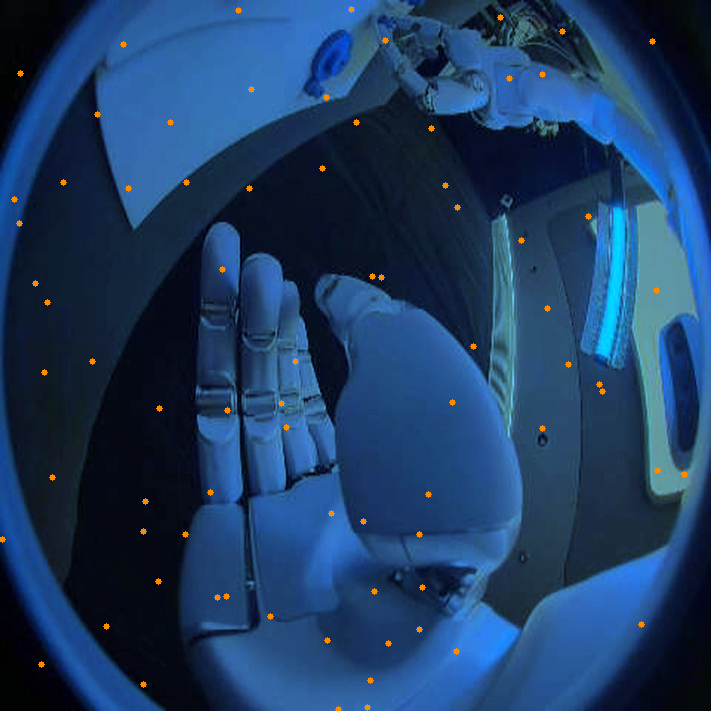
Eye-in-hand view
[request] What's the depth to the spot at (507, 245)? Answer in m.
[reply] 2.00
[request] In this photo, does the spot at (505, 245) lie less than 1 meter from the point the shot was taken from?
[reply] no
